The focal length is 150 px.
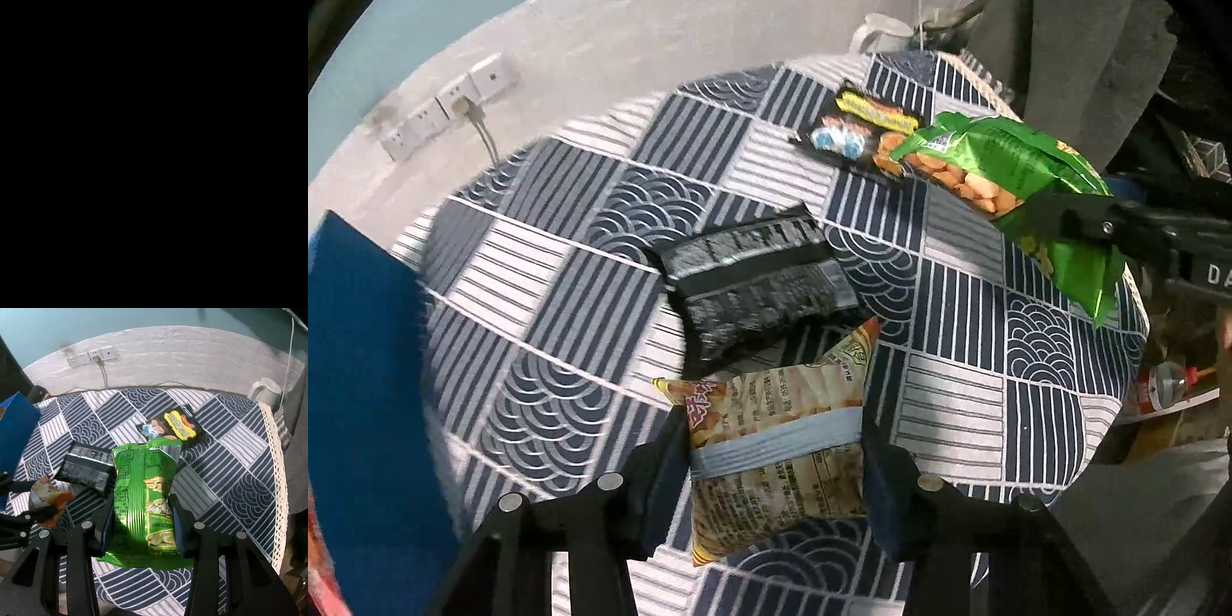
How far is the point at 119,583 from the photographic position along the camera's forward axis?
0.149 metres

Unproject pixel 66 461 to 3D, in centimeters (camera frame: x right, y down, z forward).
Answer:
(-15.2, -0.1, 22.5)

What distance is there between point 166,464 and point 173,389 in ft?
0.741

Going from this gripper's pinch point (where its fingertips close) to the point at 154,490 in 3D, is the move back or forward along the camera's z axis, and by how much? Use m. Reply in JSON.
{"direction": "back", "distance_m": 0.031}

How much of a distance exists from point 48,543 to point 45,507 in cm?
13.3

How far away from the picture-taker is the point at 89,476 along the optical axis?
0.216m

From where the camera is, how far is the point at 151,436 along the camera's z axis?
23.7 centimetres

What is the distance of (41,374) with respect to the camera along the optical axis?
0.713m

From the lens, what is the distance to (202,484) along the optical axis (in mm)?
221

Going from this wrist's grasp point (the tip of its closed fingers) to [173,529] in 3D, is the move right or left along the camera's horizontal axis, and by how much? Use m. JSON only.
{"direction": "right", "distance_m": 0.022}

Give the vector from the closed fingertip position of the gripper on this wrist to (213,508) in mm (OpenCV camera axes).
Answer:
(100, 35, 73)

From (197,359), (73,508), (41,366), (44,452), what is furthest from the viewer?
(41,366)

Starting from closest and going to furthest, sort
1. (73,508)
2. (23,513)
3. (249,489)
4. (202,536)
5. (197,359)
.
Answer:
(202,536) → (23,513) → (249,489) → (73,508) → (197,359)

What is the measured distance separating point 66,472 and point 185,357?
735mm

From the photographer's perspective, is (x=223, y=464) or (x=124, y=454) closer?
(x=124, y=454)

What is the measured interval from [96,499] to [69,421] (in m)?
0.203

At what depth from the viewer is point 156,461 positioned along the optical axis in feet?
0.381

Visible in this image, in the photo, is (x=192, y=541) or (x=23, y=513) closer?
(x=192, y=541)

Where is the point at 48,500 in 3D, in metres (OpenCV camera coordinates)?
(-0.138, 0.051, 0.151)

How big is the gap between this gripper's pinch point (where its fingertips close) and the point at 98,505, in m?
0.130

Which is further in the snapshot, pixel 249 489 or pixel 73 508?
pixel 73 508

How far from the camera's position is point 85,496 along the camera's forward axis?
0.231 metres

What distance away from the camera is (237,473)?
0.703 feet

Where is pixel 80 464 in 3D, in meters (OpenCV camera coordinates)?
(-0.122, 0.004, 0.223)

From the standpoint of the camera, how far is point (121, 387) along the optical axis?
0.850 meters

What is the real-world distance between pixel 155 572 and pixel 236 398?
1.158ft

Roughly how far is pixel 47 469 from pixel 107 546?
0.277m
